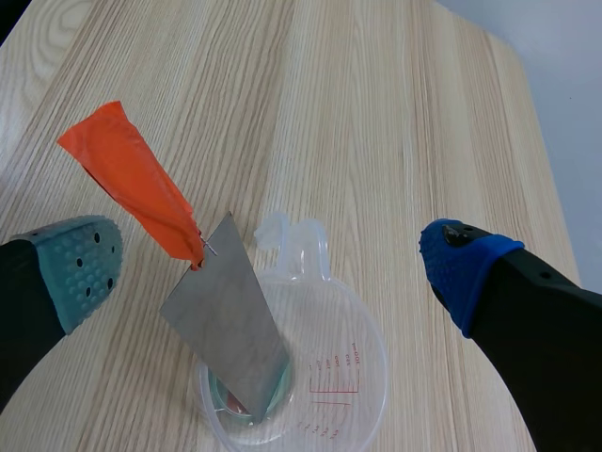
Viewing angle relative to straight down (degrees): 33
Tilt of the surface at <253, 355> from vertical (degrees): 34
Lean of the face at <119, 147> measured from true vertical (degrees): 47
